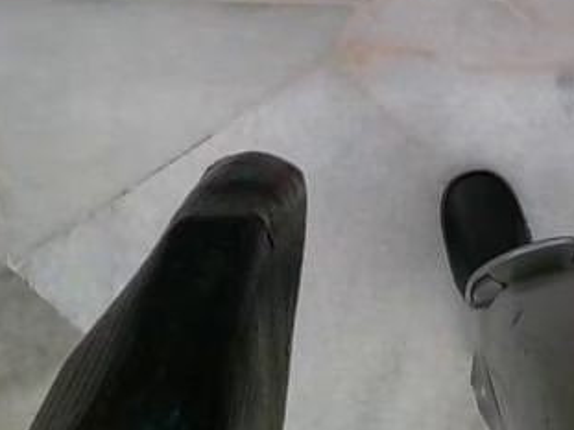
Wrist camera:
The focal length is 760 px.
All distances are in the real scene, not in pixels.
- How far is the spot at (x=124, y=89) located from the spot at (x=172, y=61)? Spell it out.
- five centimetres
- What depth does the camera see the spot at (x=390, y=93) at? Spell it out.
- sixty-two centimetres
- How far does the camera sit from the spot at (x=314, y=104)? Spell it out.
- sixty-four centimetres
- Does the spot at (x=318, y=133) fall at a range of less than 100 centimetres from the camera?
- yes
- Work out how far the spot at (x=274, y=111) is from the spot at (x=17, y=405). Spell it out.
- thirty-three centimetres
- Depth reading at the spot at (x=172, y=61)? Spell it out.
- sixty-five centimetres
